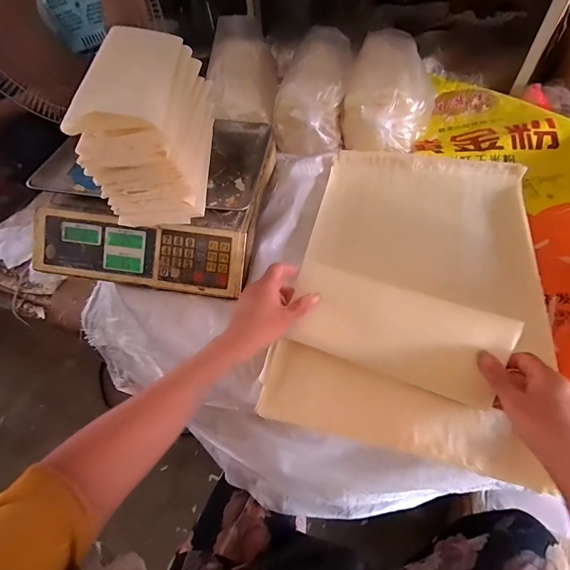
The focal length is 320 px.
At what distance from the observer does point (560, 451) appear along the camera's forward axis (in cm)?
27.9

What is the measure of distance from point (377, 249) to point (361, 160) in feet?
0.719

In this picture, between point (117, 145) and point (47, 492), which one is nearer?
point (47, 492)

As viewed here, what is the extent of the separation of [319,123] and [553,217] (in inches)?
16.51

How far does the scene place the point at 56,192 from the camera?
495 millimetres

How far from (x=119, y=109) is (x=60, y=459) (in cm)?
35.2

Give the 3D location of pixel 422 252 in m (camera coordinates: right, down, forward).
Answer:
(0.212, -0.050, 0.495)

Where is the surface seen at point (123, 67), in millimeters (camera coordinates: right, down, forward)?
(-200, -271, 400)

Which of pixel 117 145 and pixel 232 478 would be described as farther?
pixel 232 478

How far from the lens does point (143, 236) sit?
0.483 meters

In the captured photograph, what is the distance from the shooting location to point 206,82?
1.756ft

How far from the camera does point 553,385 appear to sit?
0.969 ft

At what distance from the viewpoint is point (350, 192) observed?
60.2 cm

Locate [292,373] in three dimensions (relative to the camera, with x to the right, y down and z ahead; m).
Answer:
(0.009, 0.113, 0.409)

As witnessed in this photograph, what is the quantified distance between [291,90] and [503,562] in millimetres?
812

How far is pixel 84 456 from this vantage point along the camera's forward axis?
295mm

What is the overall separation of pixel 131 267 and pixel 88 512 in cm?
32.1

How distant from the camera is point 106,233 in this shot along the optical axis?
48.9cm

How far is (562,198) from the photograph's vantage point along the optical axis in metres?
0.517

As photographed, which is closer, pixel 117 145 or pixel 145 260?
pixel 117 145

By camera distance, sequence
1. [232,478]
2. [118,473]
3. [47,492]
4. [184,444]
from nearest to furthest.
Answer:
[47,492] < [118,473] < [232,478] < [184,444]

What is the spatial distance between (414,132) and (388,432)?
21.36 inches

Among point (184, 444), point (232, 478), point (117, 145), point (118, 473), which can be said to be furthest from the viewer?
point (184, 444)
